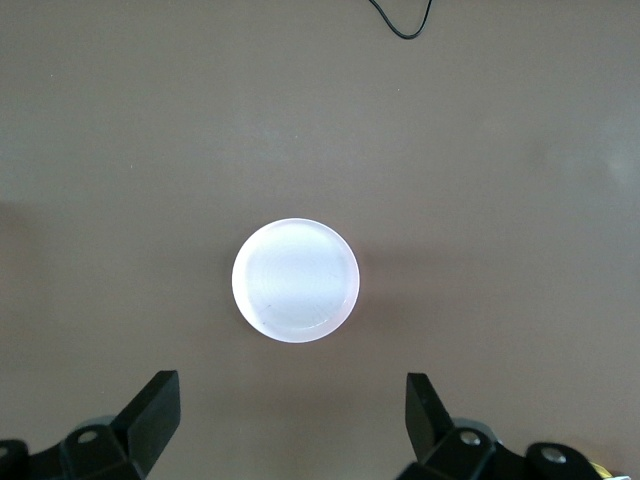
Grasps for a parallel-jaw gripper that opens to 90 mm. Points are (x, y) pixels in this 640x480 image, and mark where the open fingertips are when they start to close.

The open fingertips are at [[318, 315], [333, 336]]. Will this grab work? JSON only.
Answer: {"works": true}

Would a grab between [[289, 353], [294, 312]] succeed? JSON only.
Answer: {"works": true}

